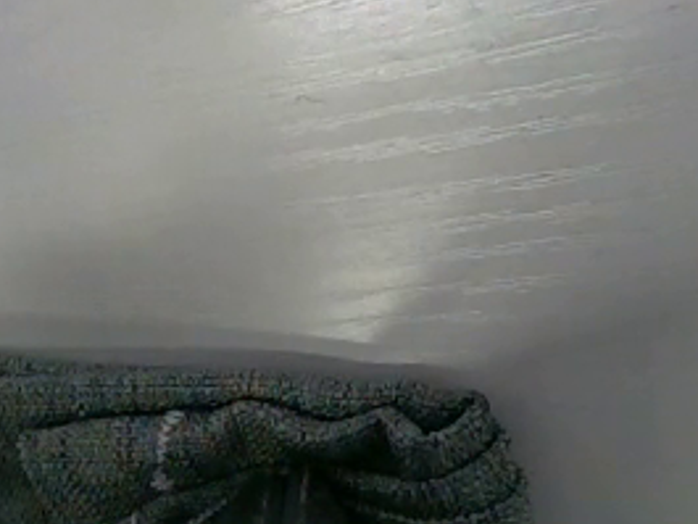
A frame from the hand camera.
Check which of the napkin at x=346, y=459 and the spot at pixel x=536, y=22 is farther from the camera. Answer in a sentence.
Ranking the napkin at x=346, y=459 and the spot at pixel x=536, y=22 by depth, the farther comes out as the napkin at x=346, y=459.
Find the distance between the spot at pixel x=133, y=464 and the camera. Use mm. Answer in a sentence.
In this image, the depth of the spot at pixel x=133, y=464 is roughly 154 mm.
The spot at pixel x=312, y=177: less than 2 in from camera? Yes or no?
No.
